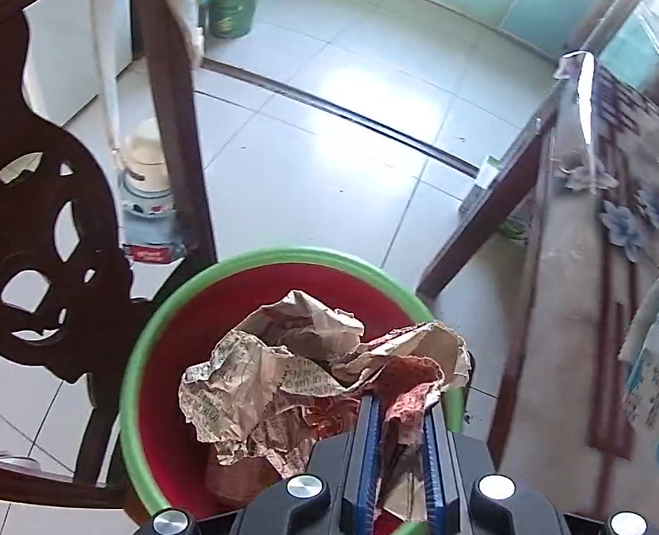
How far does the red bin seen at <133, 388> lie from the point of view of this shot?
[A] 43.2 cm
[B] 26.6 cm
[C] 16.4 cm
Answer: B
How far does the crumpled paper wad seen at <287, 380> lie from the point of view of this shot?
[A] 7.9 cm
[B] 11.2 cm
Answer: B
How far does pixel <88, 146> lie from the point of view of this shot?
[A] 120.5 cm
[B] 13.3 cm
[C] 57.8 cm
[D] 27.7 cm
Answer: A
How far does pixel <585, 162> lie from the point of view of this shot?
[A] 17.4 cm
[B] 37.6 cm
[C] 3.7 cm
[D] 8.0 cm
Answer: B
